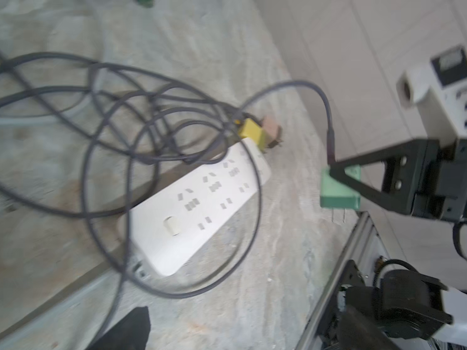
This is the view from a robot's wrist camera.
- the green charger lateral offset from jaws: Right 11 cm
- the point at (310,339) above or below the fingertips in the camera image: Below
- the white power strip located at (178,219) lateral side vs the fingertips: Left
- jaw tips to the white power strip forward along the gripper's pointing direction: 12 cm
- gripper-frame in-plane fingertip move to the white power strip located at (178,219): Left 7 cm and down 3 cm
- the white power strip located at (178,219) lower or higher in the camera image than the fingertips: Higher
